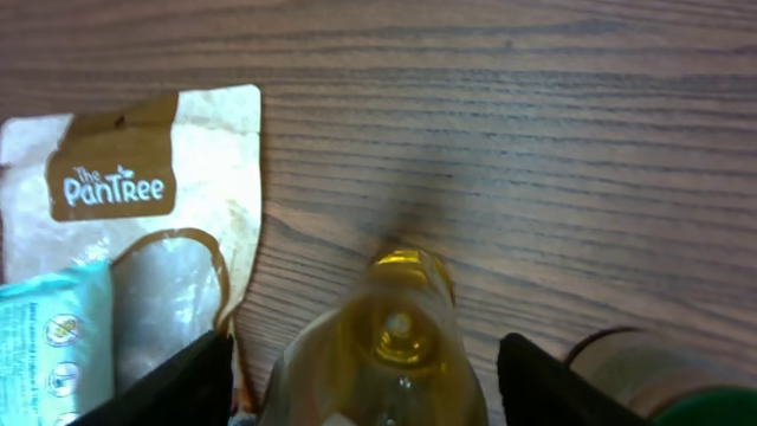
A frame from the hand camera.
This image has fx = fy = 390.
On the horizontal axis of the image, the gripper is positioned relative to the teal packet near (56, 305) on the right.
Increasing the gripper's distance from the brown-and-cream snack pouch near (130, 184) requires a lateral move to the right.
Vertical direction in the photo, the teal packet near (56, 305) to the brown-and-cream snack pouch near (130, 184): up.
